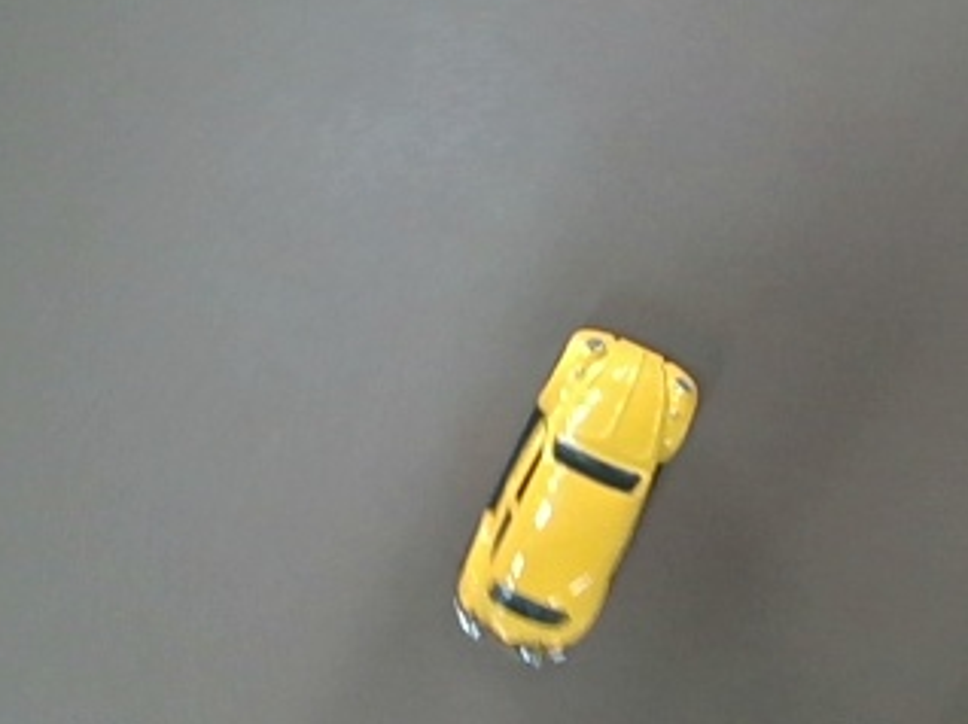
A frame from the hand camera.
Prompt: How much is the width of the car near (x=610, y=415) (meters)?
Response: 0.047

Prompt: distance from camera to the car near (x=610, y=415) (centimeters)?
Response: 36.7

